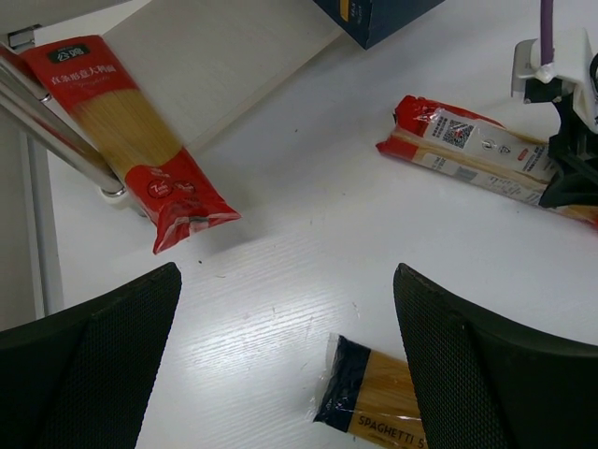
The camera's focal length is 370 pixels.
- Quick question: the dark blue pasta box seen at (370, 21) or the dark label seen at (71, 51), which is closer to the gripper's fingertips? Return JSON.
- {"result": "dark blue pasta box"}
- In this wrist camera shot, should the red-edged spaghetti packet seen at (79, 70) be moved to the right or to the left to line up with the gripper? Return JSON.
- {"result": "right"}
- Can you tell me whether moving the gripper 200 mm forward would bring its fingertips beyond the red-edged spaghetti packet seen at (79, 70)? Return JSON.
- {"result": false}
